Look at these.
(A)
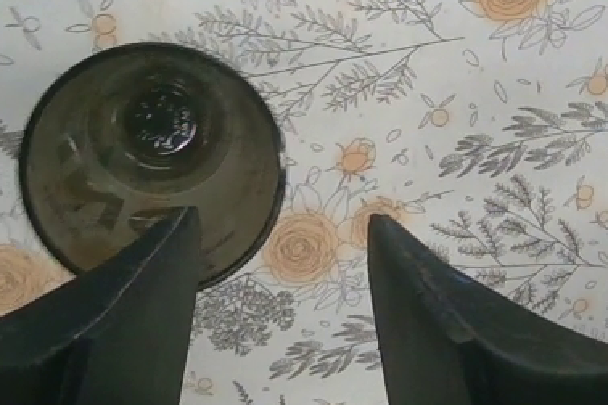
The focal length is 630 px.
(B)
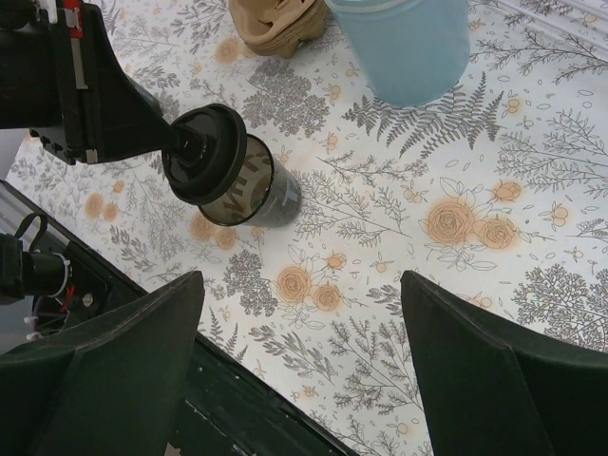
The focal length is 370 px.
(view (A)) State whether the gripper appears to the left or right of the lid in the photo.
right

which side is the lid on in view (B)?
left

